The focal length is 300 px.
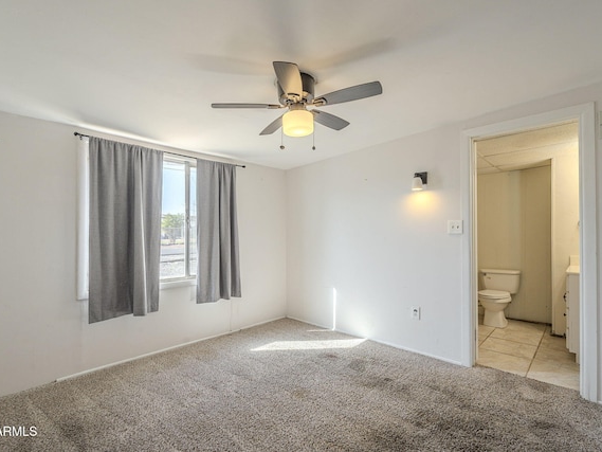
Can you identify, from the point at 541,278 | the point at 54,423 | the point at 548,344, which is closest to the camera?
the point at 54,423

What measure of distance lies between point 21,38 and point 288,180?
10.8 feet

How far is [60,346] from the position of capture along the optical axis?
262 cm

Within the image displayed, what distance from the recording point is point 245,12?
1.39 meters

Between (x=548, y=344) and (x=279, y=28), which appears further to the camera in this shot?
(x=548, y=344)

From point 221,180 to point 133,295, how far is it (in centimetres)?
163

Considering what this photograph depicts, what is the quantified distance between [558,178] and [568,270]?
1.30 meters

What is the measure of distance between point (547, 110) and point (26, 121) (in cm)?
426

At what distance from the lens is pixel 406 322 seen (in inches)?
126

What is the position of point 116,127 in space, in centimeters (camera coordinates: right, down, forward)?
(-173, -92, 277)

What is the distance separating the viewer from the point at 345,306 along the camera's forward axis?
12.5ft

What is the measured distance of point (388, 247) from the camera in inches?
133

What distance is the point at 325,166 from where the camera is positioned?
4.04 meters

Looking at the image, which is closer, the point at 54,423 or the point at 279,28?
the point at 279,28

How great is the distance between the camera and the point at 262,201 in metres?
4.32

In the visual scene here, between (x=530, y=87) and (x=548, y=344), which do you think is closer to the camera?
(x=530, y=87)

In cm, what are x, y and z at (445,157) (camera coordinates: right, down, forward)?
(142, -68, 292)

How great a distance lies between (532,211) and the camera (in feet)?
13.9

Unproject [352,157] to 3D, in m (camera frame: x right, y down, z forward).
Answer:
(0.65, -0.86, 3.71)

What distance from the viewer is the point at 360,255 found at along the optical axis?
3.66 m

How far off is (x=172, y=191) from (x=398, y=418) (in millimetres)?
3114

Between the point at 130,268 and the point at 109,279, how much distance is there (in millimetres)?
215

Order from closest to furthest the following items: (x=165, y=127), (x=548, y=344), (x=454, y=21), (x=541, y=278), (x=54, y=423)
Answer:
(x=454, y=21) → (x=54, y=423) → (x=165, y=127) → (x=548, y=344) → (x=541, y=278)
